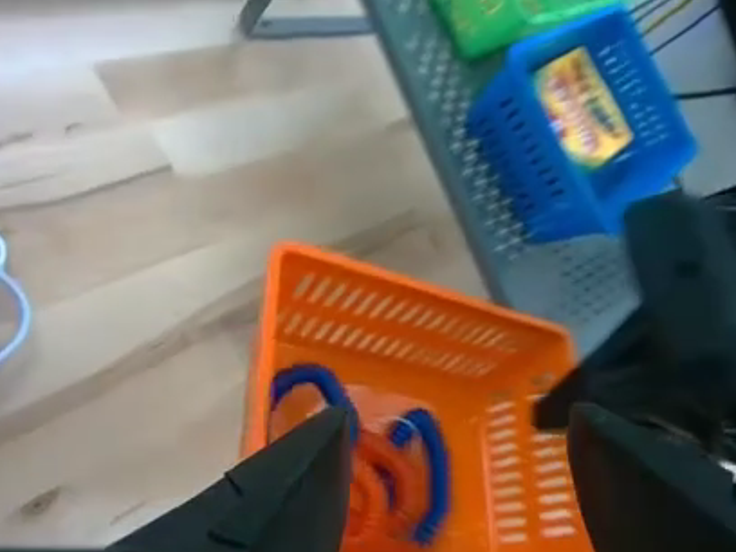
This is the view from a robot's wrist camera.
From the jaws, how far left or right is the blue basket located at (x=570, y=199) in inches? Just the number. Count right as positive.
3
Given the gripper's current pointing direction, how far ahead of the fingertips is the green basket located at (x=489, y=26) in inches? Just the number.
11
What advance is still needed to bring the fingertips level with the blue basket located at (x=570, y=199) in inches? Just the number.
9
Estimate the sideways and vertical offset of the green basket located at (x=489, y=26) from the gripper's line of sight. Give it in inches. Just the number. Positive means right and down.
(1, -4)
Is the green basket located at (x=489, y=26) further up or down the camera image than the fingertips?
up
